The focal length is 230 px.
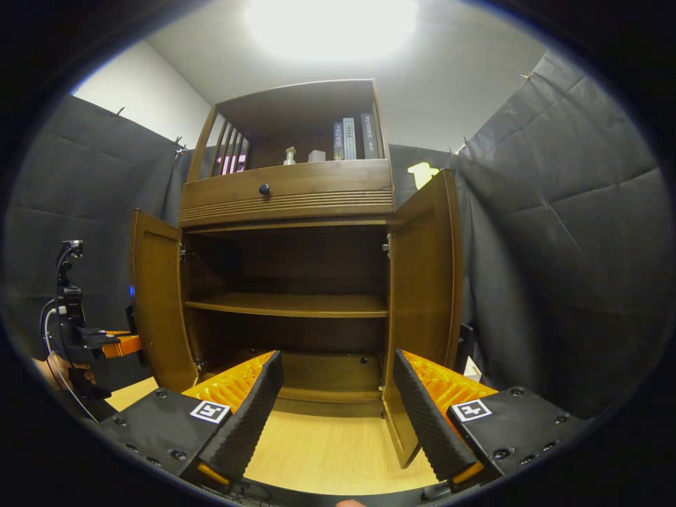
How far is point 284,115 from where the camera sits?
72.2cm

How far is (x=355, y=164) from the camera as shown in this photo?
0.493 metres

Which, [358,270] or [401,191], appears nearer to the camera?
[358,270]

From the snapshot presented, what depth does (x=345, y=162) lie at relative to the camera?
49.5cm

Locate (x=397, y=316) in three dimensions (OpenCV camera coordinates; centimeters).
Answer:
(11.6, 13.9, 41.4)

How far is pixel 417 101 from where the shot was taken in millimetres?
1267

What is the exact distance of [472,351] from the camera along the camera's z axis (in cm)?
97.6

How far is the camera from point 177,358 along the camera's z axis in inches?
17.25

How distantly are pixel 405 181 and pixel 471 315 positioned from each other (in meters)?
1.007

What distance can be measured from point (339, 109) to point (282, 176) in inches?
18.44

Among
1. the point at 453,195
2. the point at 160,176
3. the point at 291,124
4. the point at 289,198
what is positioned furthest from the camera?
the point at 160,176

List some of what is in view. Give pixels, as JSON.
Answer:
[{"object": "pale wooden tabletop", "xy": [322, 451]}]

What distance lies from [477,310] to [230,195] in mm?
1257

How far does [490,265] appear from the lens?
37.32 inches

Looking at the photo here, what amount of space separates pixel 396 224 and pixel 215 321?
0.680 m

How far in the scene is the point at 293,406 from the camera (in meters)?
0.550

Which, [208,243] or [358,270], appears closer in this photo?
[208,243]

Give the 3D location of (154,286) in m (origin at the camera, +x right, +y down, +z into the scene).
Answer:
(-0.445, 0.087, 0.410)
